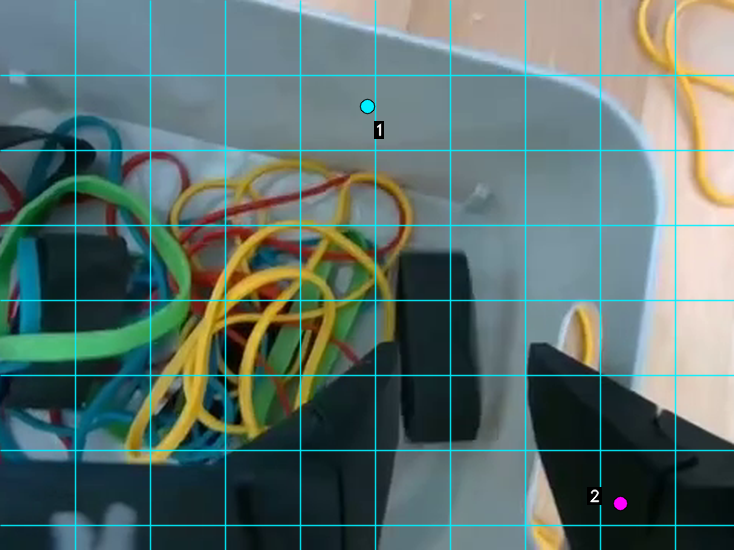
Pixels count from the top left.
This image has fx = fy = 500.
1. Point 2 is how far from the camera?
It's 6.4 centimetres away.
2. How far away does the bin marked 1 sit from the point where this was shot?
12.4 centimetres.
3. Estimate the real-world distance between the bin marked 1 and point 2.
About 10.0 centimetres apart.
